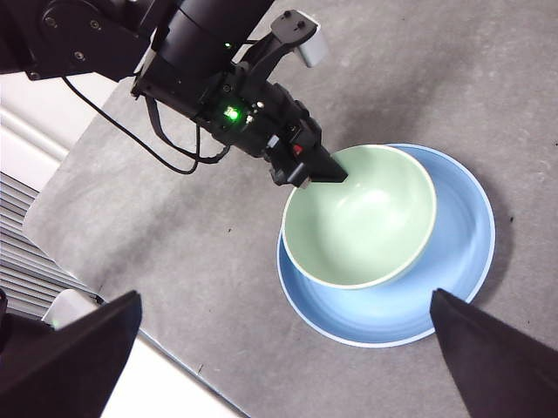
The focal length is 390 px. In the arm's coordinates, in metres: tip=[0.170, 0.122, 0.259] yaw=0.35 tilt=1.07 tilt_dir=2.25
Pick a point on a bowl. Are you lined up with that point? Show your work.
Bowl: pixel (362, 219)
Going straight down, the gripper lands at: (446, 409)
Gap right in the picture ≈ -0.038 m
Gap up in the picture ≈ 0.168 m
Picture right, in the arm's axes = (cos(yaw), sin(yaw)) = (cos(0.35), sin(0.35)) = (0.939, 0.343)
Picture up, in the arm's axes = (-sin(yaw), cos(yaw)) = (-0.343, 0.939)
Move = gap right * picture right + gap up * picture up = -0.038 * (0.939, 0.343) + 0.168 * (-0.343, 0.939) = (-0.093, 0.145) m
New position = tip + move = (0.170, 0.122) + (-0.093, 0.145) = (0.077, 0.267) m
Distance to move = sqrt((-0.093)^2 + 0.145^2) = 0.172 m
Lined up (within 0.02 m)? 0.172 >= 0.02, so no
